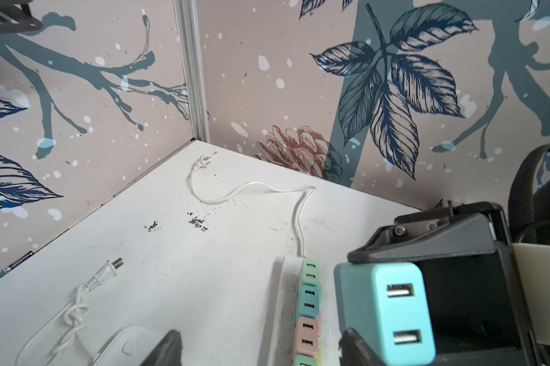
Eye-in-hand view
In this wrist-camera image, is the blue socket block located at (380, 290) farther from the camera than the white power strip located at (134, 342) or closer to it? Closer.
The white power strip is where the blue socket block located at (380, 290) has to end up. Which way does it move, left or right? Left.
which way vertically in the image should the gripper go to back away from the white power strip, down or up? Up.
